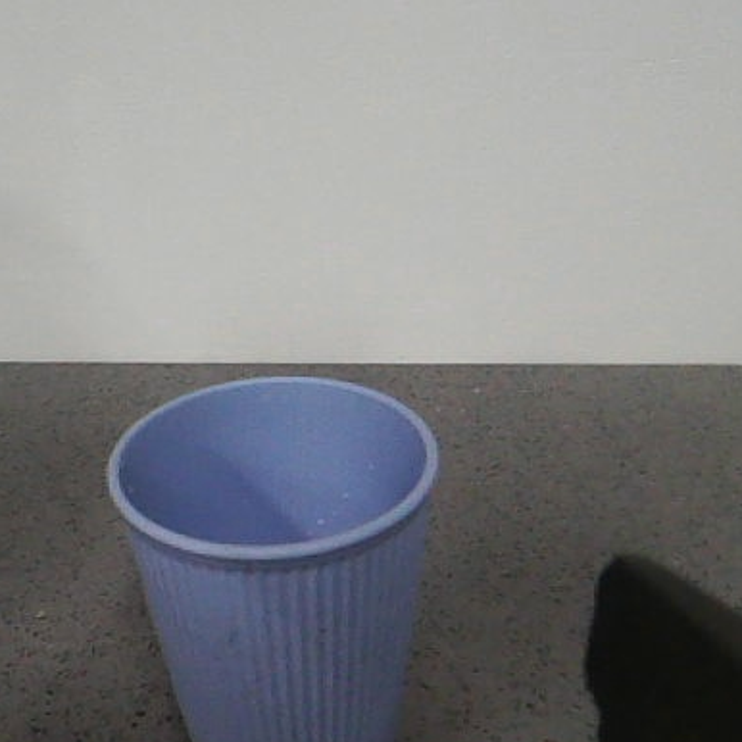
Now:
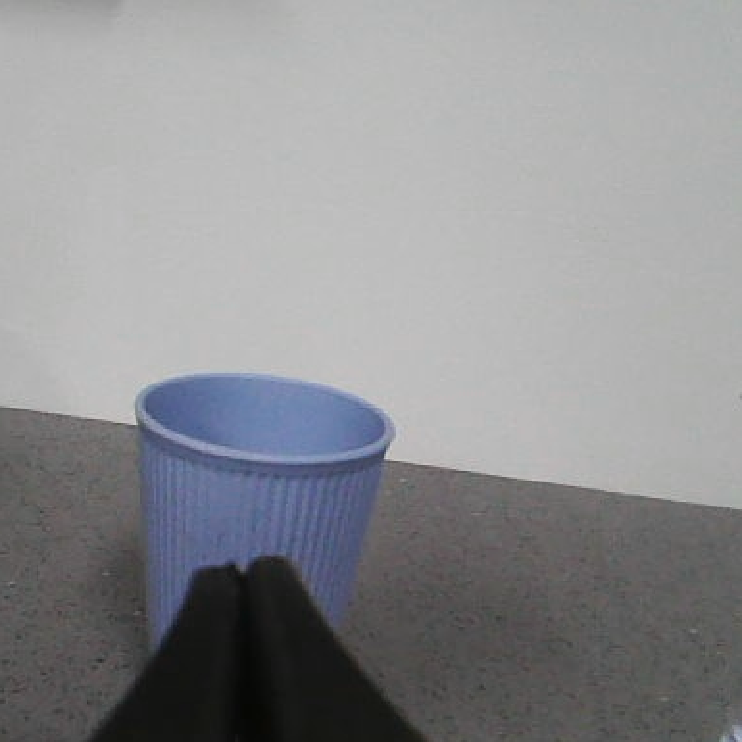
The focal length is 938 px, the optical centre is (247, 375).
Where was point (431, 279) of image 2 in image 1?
[485, 150]
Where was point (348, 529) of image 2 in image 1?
[391, 600]
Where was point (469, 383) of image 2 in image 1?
[545, 264]
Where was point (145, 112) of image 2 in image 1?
[113, 5]
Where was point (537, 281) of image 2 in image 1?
[616, 132]
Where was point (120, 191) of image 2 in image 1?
[104, 105]
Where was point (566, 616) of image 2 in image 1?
[683, 562]
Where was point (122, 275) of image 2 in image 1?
[126, 202]
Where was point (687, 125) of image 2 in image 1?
out of view
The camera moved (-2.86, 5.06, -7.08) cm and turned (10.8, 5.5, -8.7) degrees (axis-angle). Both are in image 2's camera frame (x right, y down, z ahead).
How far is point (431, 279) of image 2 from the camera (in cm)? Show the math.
In image 1: (485, 150)
Lens distortion: small
Without the rotation = (485, 150) rotated by (-10.8, -5.5, 8.7) degrees = (404, 363)
Parallax in y = 363 - 279 = 84 px
Pixels from centre = 363 - 375 = -12 px
Depth = (focal length * move down - pixels from centre * move ahead) / parallax = (938 * 5.06 - (-12) * (-7.08)) / 84 = (4746.28 - 84.96) / 84 = 4661.32 / 84 = 55.5 cm
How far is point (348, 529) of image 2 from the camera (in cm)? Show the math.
In image 1: (391, 600)
Lens distortion: small
Without the rotation = (391, 600) rotated by (-10.8, -5.5, 8.7) degrees = (255, 809)
Parallax in y = 809 - 529 = 280 px
Pixels from centre = 809 - 375 = 434 px
Depth = (focal length * move down - pixels from centre * move ahead) / parallax = (938 * 5.06 - 434 * (-7.08)) / 280 = (4746.28 - (-3072.72)) / 280 = 7819 / 280 = 27.9 cm
